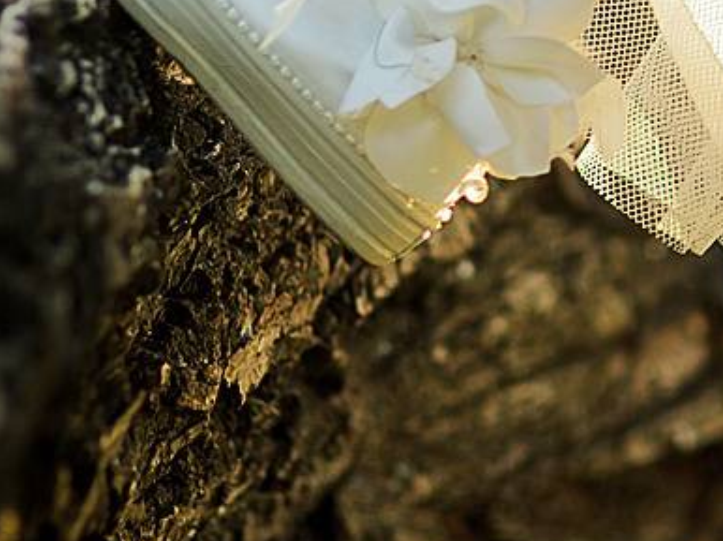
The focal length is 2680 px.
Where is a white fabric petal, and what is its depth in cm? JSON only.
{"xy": [416, 150], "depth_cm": 96.6}
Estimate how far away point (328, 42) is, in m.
0.957
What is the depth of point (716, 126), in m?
1.018
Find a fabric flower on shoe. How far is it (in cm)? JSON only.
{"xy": [474, 64], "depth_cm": 97.1}
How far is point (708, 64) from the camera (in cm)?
101.7
